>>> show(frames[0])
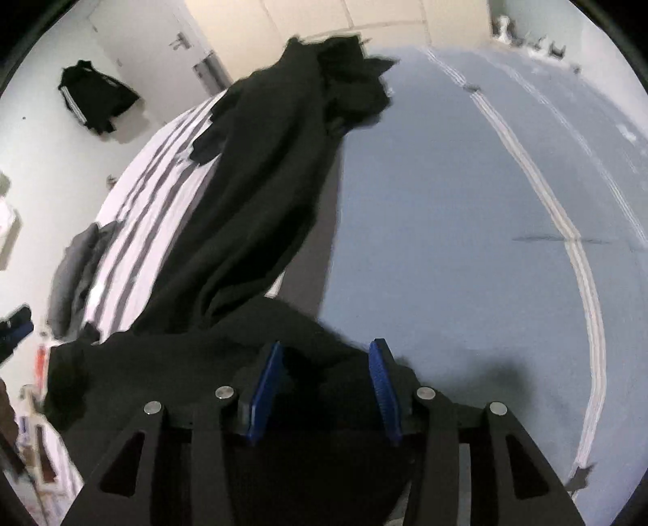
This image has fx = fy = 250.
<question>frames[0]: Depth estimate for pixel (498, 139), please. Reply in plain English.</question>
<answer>The photo places pixel (498, 139) at a depth of 22.9 cm.</answer>
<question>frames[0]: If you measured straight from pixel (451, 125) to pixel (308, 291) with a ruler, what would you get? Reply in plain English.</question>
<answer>The real-world distance between pixel (451, 125) and pixel (308, 291) is approximately 29.8 cm.</answer>
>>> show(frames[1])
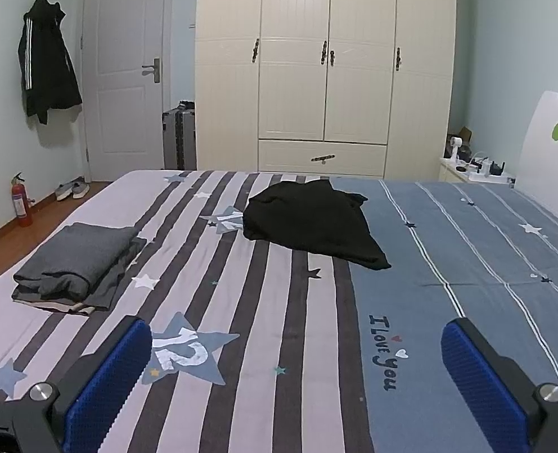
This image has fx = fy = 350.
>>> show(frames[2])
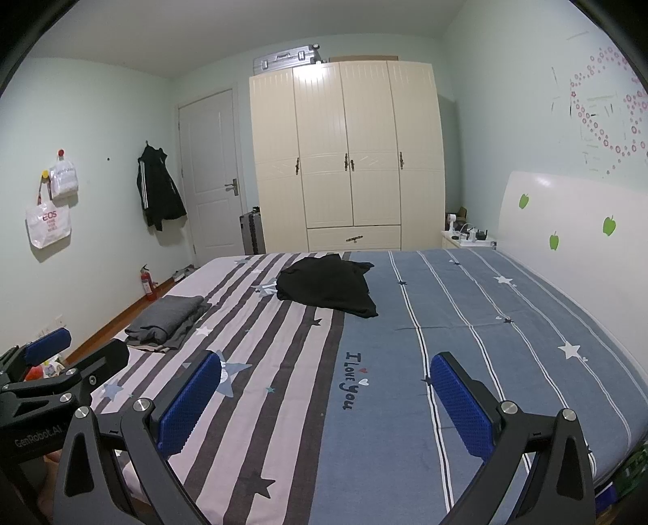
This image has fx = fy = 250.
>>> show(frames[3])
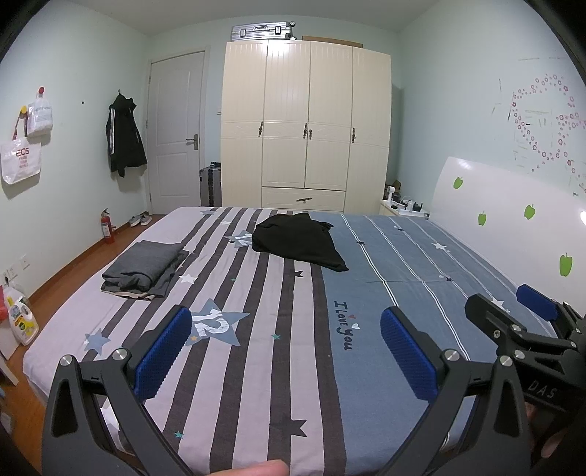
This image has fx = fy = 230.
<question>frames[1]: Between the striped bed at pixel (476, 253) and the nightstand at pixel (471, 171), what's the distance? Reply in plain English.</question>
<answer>The 3D distance between the striped bed at pixel (476, 253) and the nightstand at pixel (471, 171) comes to 91.6 cm.</answer>
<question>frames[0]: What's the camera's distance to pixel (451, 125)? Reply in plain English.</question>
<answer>The scene depth at pixel (451, 125) is 26.4 cm.</answer>
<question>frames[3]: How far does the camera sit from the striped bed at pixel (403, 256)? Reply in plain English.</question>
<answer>Seen from the camera, the striped bed at pixel (403, 256) lies at a depth of 97.1 cm.</answer>
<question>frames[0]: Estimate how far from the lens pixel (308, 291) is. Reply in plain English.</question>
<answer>Seen from the camera, pixel (308, 291) lies at a depth of 20.2 cm.</answer>
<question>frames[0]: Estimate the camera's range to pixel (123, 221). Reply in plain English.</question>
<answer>The camera is separated from pixel (123, 221) by 45.0 cm.</answer>
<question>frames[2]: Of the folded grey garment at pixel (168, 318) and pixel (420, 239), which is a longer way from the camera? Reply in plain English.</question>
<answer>Out of the folded grey garment at pixel (168, 318) and pixel (420, 239), the one further from the camera is pixel (420, 239).</answer>
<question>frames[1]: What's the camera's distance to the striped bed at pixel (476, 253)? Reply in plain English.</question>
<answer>The estimated depth of the striped bed at pixel (476, 253) from the camera is 89.9 cm.</answer>
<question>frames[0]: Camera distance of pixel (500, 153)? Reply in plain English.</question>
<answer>The estimated depth of pixel (500, 153) from the camera is 21.8 cm.</answer>
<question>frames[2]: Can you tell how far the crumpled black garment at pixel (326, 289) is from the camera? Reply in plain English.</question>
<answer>The crumpled black garment at pixel (326, 289) lies at roughly 94.0 cm from the camera.</answer>
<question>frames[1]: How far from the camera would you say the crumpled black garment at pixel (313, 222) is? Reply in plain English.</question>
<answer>The distance between the lens and the crumpled black garment at pixel (313, 222) is 95.2 cm.</answer>
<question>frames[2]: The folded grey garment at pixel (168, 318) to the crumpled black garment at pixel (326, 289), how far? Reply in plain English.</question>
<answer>The real-world distance between the folded grey garment at pixel (168, 318) and the crumpled black garment at pixel (326, 289) is approximately 59.9 cm.</answer>
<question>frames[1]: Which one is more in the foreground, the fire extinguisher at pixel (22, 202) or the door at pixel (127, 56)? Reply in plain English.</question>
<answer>From the camera's viewpoint, the closer of the fire extinguisher at pixel (22, 202) and the door at pixel (127, 56) is the fire extinguisher.</answer>
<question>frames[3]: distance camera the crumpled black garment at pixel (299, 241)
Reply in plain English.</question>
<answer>The photo places the crumpled black garment at pixel (299, 241) at a depth of 95.2 cm.</answer>
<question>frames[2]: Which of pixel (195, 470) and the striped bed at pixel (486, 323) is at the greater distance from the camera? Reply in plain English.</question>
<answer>Between pixel (195, 470) and the striped bed at pixel (486, 323), the greater distance from the camera belongs to the striped bed at pixel (486, 323).</answer>
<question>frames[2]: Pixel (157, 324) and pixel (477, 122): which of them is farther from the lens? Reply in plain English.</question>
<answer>Comparing how far pixel (157, 324) and pixel (477, 122) are from the camera, the farther is pixel (477, 122).</answer>
